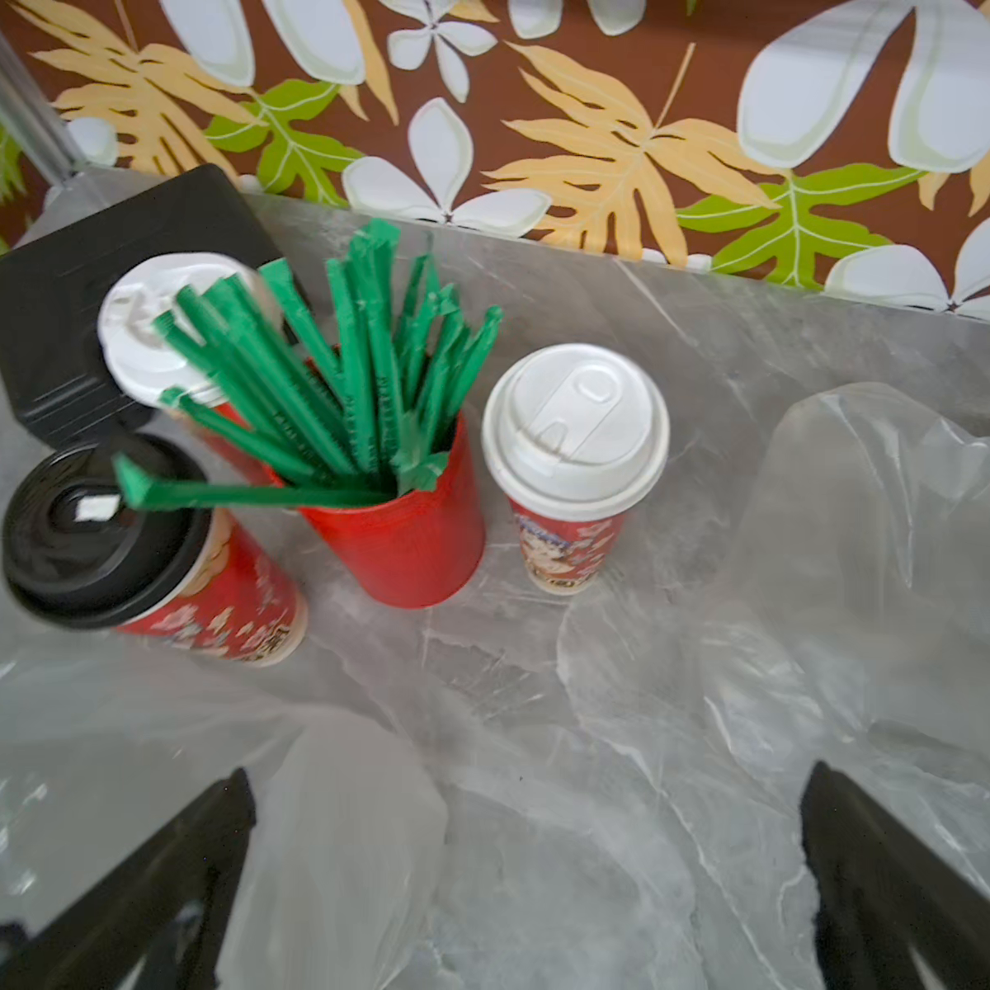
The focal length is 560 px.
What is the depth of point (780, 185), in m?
0.477
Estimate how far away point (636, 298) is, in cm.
52.5
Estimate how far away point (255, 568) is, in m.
0.314
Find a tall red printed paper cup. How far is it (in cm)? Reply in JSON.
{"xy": [577, 414], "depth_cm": 25.6}
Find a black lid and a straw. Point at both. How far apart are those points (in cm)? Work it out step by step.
Black lid: at (87, 572), depth: about 23.0 cm
Straw: at (275, 273), depth: about 28.1 cm
Difference in the image plane: about 14.5 cm
Depth difference = 28.1 - 23.0 = 5.1 cm
Distance = sqrt(difference in the image plane^2 + depth difference^2) = sqrt(14.5^2 + 5.1^2) = 15.4 cm
